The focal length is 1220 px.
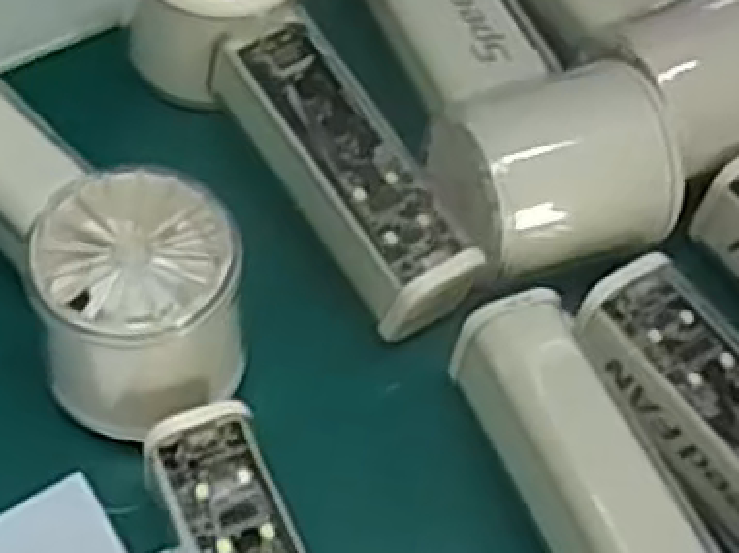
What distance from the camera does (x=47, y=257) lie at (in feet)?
1.032

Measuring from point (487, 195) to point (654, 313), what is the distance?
0.058 meters

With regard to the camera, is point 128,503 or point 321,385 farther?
point 321,385

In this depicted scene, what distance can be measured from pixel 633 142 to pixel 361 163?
0.250 feet

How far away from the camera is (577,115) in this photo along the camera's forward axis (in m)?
0.361

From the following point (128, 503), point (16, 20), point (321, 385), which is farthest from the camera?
point (16, 20)

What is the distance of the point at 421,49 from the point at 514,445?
132 millimetres

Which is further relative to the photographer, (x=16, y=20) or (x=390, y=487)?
(x=16, y=20)

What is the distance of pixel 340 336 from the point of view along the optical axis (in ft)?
1.232

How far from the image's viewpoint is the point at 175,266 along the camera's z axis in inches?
12.41

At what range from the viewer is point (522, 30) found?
1.306ft

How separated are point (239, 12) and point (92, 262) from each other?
0.096 m

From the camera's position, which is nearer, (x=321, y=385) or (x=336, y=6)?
(x=321, y=385)

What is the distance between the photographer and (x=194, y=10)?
364 mm

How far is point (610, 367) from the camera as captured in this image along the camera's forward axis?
14.25 inches

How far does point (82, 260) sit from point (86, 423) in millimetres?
54

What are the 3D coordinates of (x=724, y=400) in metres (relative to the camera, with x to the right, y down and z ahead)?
(0.094, 0.033, 0.340)

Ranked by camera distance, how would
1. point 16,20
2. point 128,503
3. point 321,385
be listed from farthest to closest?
point 16,20 → point 321,385 → point 128,503

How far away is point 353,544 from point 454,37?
161 mm

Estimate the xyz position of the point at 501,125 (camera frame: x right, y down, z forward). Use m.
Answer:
(0.037, -0.043, 0.357)

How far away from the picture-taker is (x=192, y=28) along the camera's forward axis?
375 millimetres

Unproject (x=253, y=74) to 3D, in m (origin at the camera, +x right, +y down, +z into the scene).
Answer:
(-0.035, -0.061, 0.370)

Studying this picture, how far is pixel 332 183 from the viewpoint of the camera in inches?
14.12
